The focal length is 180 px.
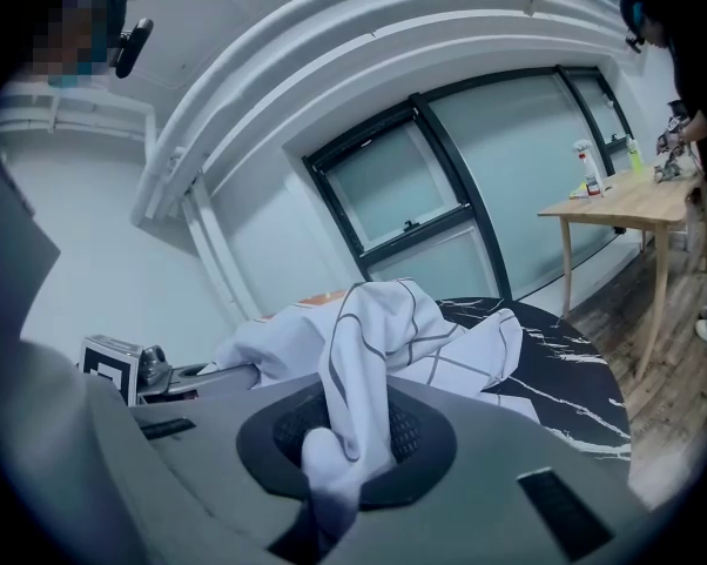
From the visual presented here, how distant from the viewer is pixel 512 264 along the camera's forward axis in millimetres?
1049

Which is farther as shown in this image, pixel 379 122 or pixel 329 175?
pixel 329 175

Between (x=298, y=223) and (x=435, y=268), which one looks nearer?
(x=298, y=223)

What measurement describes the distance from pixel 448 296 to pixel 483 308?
915 mm

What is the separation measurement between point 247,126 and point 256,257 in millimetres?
859

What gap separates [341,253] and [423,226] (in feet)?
1.898

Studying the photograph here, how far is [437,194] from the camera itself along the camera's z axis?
1.066m

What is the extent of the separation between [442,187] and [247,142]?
1355 millimetres

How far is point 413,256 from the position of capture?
1.209 m

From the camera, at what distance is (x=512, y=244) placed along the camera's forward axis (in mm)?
1010

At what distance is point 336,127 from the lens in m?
0.917

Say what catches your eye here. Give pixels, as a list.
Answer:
- cloth (402,330)

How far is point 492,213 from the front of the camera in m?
0.985

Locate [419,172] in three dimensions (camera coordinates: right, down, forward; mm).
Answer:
(452, -747, 1044)

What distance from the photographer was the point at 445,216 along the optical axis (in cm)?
105.1

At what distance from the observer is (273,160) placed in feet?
2.950

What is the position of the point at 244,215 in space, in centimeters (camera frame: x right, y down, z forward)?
(-74.0, -45.3, 105.2)

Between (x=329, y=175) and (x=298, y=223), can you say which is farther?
(x=329, y=175)
